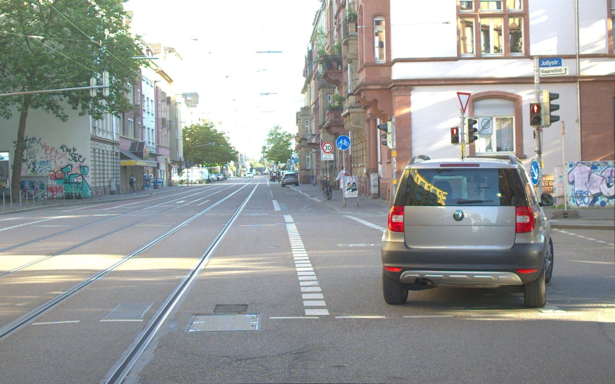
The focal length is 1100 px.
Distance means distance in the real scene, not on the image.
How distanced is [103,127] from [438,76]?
41.2 m

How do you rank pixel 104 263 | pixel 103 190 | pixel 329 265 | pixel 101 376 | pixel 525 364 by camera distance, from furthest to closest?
pixel 103 190
pixel 104 263
pixel 329 265
pixel 525 364
pixel 101 376

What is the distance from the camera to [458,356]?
9.09 m

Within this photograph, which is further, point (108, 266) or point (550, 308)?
point (108, 266)

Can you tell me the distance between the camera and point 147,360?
9.03 metres

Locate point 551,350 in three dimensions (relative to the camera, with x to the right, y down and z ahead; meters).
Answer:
(2.12, 1.39, 9.44)

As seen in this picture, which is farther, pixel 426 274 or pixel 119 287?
pixel 119 287

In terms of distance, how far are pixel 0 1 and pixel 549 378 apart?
214 feet

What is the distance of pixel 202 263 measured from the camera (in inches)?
736

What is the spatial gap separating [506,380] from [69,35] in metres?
62.9

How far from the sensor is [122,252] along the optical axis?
21580 mm

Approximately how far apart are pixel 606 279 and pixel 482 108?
90.2 feet

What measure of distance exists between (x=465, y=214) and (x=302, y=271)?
525cm

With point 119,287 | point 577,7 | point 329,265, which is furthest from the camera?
point 577,7

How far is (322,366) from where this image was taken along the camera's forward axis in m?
8.66

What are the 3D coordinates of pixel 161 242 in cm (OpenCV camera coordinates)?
(-322, 122, 2457)

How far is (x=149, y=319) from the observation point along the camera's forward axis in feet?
37.2

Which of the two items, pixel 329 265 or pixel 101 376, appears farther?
pixel 329 265

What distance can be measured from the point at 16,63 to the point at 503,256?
6986 centimetres

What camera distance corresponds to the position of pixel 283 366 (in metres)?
8.70

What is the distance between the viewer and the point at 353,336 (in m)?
10.2

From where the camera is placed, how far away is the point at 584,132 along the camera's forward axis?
4218 cm

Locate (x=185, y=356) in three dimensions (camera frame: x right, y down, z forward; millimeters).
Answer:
(-995, 1395, 9119)
